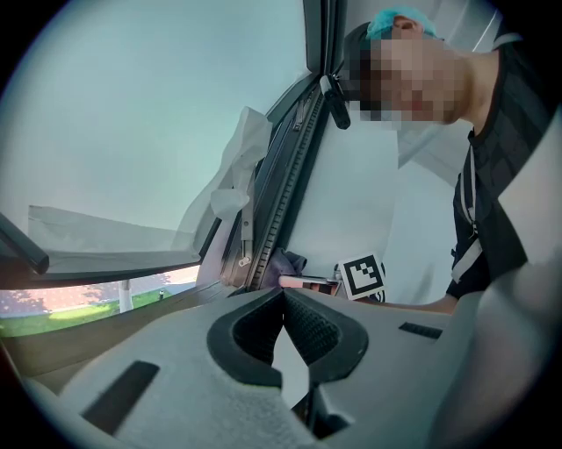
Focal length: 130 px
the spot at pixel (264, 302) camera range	3.1 in.
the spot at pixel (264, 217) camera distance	12.4 in.
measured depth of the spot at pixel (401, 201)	11.6 in.
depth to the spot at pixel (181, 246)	10.7 in.
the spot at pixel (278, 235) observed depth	12.5 in.
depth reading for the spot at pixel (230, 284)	12.3 in.
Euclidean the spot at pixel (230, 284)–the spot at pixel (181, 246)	6.1 in.
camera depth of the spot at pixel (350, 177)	13.2 in.
